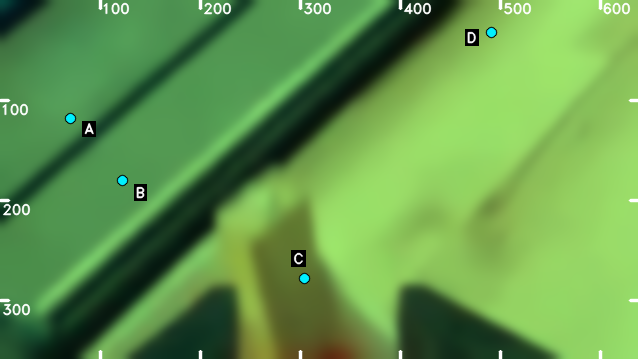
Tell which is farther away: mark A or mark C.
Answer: mark A
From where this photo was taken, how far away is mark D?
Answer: roughly 36.4 centimeters
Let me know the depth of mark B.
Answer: roughly 163.1 centimeters
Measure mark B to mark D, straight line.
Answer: roughly 140.5 centimeters
